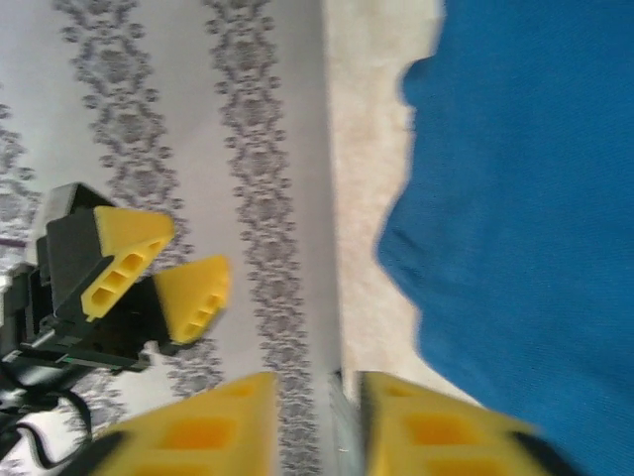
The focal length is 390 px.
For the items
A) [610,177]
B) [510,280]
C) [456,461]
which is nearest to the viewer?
[456,461]

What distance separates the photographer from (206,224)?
47.9 cm

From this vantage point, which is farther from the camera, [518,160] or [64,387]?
[64,387]

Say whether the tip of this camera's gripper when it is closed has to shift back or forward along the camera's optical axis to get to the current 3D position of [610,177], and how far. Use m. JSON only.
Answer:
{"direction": "forward", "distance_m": 0.048}

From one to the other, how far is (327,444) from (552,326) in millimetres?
635

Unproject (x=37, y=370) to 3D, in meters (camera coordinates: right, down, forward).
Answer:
(-0.161, 0.074, 0.222)

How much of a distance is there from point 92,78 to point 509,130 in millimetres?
388

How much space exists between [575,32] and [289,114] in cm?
35.6

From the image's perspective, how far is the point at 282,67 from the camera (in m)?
0.445

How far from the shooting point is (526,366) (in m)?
0.185

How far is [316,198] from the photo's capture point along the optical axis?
0.516 metres

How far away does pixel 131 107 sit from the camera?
0.405 m

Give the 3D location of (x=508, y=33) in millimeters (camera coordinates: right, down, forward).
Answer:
(83, -91, 168)

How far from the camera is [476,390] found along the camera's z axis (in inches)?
8.29

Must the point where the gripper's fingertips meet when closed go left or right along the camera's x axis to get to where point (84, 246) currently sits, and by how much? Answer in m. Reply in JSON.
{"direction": "left", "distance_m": 0.118}

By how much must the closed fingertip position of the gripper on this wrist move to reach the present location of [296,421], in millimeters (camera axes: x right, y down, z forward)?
(-35, 269, 564)

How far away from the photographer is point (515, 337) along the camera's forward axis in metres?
0.189

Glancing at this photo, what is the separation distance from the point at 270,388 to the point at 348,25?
0.328 meters

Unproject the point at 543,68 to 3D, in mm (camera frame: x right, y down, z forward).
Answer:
(92, -71, 157)

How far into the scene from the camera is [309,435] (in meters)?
0.681

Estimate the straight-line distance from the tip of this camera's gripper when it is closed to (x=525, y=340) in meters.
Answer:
0.135

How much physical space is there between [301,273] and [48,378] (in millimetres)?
355

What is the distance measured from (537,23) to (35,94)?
42.3cm

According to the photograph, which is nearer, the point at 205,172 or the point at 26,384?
the point at 26,384

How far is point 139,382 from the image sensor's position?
517mm

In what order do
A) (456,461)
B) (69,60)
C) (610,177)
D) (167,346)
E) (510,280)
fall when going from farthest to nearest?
(69,60), (167,346), (510,280), (610,177), (456,461)
